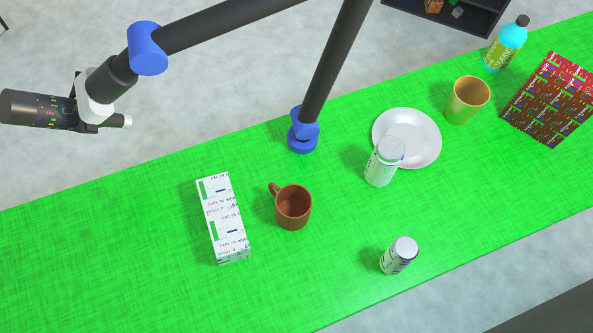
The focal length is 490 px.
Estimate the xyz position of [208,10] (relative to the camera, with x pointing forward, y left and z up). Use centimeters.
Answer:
(73.0, 13.2, 23.5)

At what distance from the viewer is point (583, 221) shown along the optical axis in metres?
2.05

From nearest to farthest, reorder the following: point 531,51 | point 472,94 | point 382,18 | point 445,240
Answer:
point 445,240
point 472,94
point 531,51
point 382,18

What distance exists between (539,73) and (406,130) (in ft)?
1.06

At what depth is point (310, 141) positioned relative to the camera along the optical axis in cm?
116.7

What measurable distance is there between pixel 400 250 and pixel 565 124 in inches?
21.27

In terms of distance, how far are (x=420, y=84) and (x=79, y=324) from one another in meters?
0.99

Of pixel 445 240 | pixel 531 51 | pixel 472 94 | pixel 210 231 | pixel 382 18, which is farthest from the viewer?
pixel 382 18

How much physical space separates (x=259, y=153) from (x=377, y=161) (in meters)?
0.29

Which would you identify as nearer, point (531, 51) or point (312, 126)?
point (312, 126)

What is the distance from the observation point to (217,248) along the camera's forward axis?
1.01 metres

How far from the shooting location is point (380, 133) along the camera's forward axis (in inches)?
47.90

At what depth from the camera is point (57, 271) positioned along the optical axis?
3.399 ft

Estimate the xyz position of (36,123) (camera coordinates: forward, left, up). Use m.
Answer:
(0.840, 0.448, 0.075)

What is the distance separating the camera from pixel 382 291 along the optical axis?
3.470 feet

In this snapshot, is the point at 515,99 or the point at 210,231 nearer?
the point at 210,231

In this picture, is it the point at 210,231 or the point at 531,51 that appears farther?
the point at 531,51

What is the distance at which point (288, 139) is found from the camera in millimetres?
1169

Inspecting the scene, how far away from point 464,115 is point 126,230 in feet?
2.76

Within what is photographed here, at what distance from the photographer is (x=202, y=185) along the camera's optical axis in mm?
1064

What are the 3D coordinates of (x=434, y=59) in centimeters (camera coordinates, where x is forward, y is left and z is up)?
(237.9, -67.5, 52.3)

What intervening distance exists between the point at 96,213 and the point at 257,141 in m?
0.41

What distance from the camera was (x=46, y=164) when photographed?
2.02 metres
